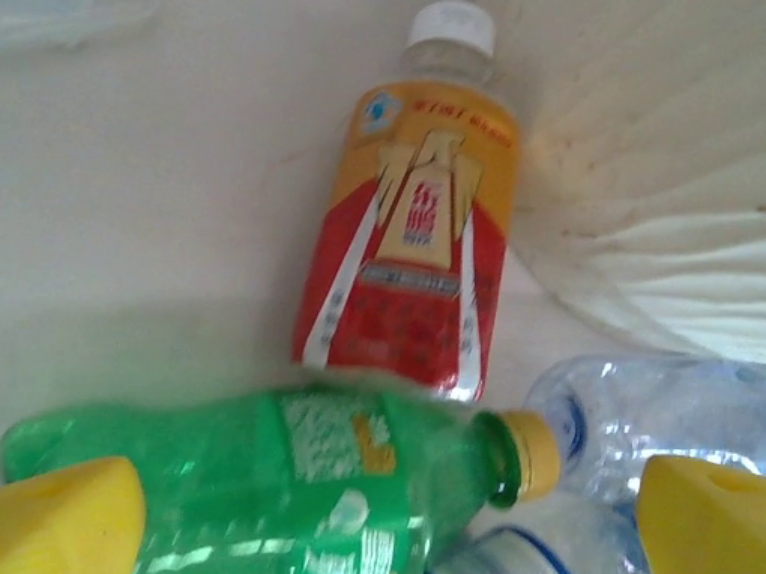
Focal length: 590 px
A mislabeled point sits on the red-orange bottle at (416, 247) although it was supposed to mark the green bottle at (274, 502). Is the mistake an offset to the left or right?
right

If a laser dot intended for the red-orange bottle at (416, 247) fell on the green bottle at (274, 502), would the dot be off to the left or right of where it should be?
left

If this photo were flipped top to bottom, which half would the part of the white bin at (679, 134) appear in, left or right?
right

